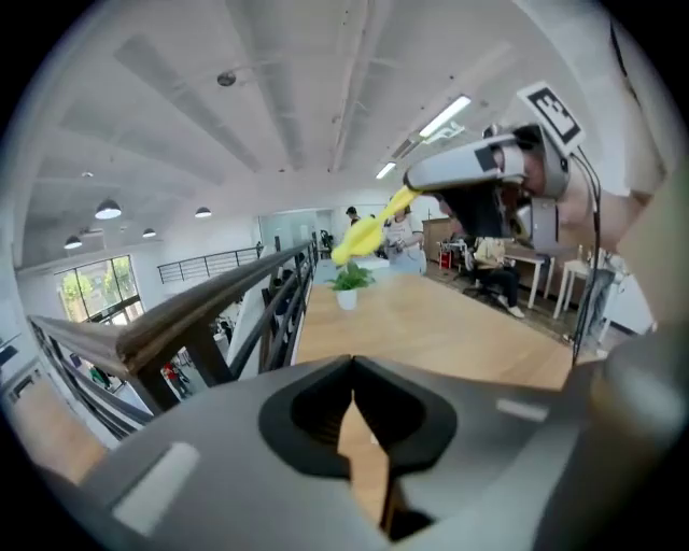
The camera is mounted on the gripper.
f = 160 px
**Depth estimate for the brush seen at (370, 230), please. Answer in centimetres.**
16.5 centimetres

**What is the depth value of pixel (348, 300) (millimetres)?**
739 millimetres

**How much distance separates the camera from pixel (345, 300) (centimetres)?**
73.6 centimetres

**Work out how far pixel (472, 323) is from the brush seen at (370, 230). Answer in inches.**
24.9 inches

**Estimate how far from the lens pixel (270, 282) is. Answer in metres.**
4.498 metres

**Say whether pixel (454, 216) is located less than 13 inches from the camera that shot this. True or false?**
True

